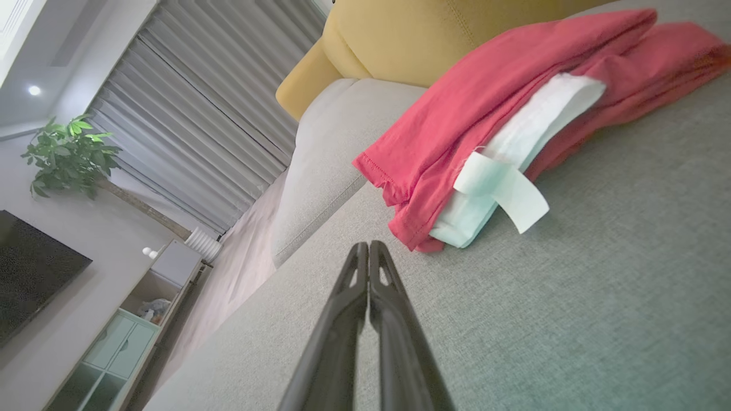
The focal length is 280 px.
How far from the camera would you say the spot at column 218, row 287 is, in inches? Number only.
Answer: 89.5
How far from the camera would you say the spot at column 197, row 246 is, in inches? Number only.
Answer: 121.4
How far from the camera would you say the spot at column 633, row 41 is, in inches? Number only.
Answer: 6.1
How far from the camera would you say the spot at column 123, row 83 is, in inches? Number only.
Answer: 116.2
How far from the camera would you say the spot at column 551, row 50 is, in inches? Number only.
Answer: 6.7
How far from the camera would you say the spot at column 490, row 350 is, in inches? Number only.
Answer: 5.7
